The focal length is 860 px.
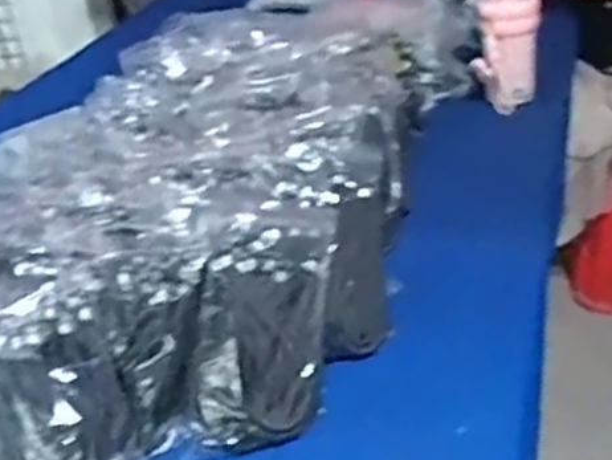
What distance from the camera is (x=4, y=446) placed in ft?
2.300

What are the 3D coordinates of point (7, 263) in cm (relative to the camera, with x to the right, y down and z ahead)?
(-26.2, 2.9, 77.9)

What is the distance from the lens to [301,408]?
764 millimetres

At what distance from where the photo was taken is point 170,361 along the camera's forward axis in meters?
0.755

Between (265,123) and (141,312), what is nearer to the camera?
(141,312)

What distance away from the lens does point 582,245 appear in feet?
6.429

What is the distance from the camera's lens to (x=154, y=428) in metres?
0.758

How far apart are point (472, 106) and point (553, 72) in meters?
0.191

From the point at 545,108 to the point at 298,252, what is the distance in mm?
712

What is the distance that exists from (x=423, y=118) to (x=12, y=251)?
0.644 metres

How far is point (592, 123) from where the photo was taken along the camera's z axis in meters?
1.727

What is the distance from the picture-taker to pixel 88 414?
0.688 meters

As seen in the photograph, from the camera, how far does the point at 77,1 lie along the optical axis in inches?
87.96

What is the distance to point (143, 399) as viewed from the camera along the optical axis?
75.0 cm

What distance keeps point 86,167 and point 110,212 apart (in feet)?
0.388

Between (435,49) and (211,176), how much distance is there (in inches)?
24.02

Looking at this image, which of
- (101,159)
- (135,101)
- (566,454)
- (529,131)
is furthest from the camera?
(566,454)

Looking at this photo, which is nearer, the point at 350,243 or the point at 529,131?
the point at 350,243

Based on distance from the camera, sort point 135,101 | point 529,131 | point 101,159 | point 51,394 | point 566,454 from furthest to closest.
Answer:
point 566,454
point 529,131
point 135,101
point 101,159
point 51,394

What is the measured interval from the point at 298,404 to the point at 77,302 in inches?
8.18

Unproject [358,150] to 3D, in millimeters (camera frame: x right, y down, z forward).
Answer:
(54, -81, 879)

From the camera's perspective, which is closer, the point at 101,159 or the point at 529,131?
the point at 101,159

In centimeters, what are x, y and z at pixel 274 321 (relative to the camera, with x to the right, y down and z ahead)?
(-2.6, 7.9, 74.6)
